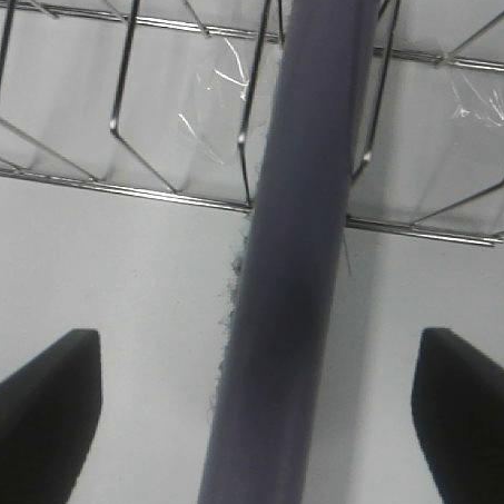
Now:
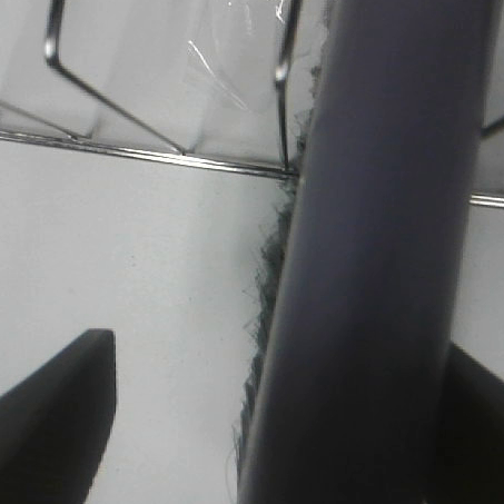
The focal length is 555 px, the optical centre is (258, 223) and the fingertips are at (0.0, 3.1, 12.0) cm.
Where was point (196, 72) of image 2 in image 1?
[184, 136]
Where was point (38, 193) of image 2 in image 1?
[64, 221]
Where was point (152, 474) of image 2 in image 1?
[148, 440]
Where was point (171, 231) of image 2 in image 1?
[165, 251]
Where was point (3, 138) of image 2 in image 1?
[40, 180]
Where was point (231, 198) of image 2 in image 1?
[209, 226]
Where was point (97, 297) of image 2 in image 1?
[107, 301]
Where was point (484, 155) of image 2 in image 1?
[387, 197]
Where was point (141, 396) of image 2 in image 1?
[139, 378]
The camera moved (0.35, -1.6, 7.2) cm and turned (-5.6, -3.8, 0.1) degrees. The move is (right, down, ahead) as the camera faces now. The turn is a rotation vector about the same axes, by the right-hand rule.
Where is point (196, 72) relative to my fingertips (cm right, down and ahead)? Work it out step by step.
In image 1: (184, 136)
Lens distortion: small
Without the rotation = (184, 136) rotated by (5.6, 3.8, -0.1) degrees = (220, 80)
Parallax in x = 220 - 196 = 24 px
Pixels from centre = 220 - 258 = -38 px
Depth = (focal length * move right - pixels from centre * move ahead) / parallax = (555 * 0.35 - (-38) * 7.2) / 24 = (194.25 - (-273.6)) / 24 = 467.85 / 24 = 19.5 cm
Right of the camera = (x - centre x) * depth / focal length = (196 - 258) * 19.5 / 555 = -2.2 cm
Down from the camera = (y - centre y) * depth / focal length = (72 - 223) * 19.5 / 555 = -5.3 cm
From the fingertips = (right, down, depth) - fingertips = (-2.2, -5.3, 19.5) - (0.0, 3.1, 12.0) = (-2.2, -8.4, 7.5) cm
Between the fingers? no
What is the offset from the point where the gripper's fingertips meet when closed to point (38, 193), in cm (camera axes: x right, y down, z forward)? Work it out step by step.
In image 1: (64, 221)
Lens distortion: small
Without the rotation = (64, 221) rotated by (5.6, 3.8, -0.1) degrees = (104, 167)
Parallax in x = 104 - 38 = 66 px
Pixels from centre = 104 - 258 = -154 px
Depth = (focal length * move right - pixels from centre * move ahead) / parallax = (555 * 0.35 - (-154) * 7.2) / 66 = (194.25 - (-1108.8)) / 66 = 1303.05 / 66 = 19.7 cm
Right of the camera = (x - centre x) * depth / focal length = (38 - 258) * 19.7 / 555 = -7.8 cm
Down from the camera = (y - centre y) * depth / focal length = (193 - 223) * 19.7 / 555 = -1.1 cm
From the fingertips = (right, down, depth) - fingertips = (-7.8, -1.1, 19.7) - (0.0, 3.1, 12.0) = (-7.8, -4.2, 7.7) cm
Between the fingers? no
